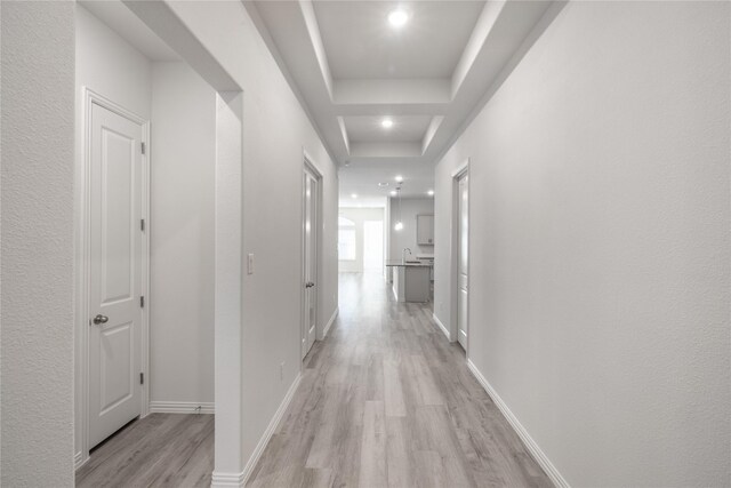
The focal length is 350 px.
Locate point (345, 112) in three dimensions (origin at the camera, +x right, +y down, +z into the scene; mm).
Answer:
(-210, -1379, 3643)

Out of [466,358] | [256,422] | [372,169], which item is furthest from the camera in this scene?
[372,169]

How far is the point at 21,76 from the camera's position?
70 cm

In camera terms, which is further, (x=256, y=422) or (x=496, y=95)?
(x=496, y=95)

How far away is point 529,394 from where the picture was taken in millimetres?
2238

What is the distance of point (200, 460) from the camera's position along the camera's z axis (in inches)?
83.7

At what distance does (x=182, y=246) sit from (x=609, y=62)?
2.84 metres

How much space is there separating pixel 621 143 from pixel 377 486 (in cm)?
203

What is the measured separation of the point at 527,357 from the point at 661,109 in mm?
1616

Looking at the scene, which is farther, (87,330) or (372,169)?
(372,169)

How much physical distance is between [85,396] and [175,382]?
635mm

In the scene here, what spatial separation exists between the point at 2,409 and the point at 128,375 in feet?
7.19

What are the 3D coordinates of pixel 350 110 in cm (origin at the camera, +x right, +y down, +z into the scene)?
(-16, -138, 359)

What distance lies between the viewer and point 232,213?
184 cm

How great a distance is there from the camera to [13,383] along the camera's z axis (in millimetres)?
695

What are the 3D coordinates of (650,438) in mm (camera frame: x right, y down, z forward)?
(1037, 707, 1263)

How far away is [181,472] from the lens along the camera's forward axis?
200 cm

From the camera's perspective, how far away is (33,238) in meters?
0.74

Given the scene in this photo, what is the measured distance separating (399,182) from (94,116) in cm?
643

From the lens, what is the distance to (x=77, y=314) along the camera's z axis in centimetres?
206

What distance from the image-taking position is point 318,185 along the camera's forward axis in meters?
4.53

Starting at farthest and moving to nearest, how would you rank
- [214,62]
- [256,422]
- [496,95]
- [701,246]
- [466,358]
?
[466,358], [496,95], [256,422], [214,62], [701,246]
